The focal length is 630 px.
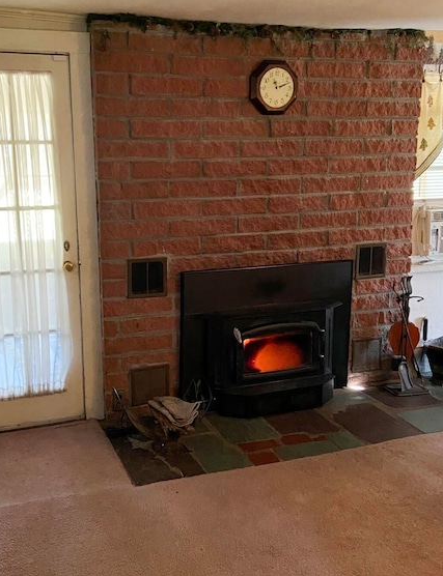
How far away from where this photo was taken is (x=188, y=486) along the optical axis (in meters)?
3.01

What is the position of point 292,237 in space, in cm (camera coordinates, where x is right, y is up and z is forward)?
(44, 32, 407)

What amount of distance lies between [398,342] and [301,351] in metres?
0.78

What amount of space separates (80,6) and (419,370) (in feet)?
10.8

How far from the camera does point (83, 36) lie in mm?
3409

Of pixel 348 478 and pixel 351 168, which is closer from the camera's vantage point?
pixel 348 478

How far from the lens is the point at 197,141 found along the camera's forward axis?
3711 mm

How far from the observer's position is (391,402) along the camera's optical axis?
4.12m

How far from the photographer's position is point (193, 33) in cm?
360

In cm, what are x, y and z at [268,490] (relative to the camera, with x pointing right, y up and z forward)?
(22, -95, 299)

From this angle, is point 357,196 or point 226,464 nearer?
point 226,464

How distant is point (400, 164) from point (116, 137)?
1.95m

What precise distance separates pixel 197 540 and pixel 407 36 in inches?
131

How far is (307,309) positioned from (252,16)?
1.73m

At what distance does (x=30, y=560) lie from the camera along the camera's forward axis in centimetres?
240

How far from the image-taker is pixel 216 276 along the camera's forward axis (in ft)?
12.5

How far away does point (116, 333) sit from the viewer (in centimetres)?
367

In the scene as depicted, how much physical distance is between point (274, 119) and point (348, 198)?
73cm

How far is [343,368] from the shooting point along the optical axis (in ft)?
14.2

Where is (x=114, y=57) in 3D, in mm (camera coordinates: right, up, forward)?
(-582, 1254, 3434)

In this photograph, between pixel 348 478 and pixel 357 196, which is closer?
pixel 348 478
